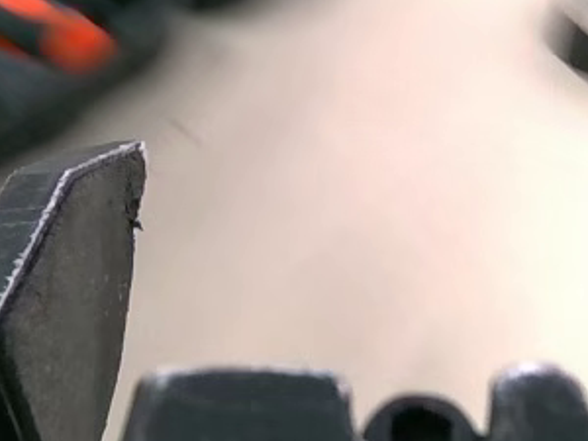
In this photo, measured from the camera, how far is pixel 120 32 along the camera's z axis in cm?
25.0

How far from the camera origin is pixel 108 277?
0.293 ft

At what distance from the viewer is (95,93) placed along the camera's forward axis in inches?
9.58

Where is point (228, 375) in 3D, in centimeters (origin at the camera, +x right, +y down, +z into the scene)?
(-0.4, 1.0, 5.4)

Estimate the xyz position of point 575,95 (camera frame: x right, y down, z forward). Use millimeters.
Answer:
(99, -44, 263)

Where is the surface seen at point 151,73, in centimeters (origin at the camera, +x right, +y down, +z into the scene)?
(-4.8, -5.0, 26.2)

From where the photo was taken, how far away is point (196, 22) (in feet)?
0.948

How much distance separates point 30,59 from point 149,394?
20.2 centimetres

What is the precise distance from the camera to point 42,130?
9.05 inches

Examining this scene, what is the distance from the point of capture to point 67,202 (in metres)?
0.077

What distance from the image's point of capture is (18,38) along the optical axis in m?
0.239

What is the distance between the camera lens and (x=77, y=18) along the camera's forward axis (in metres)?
0.248

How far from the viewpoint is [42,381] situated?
2.70 inches
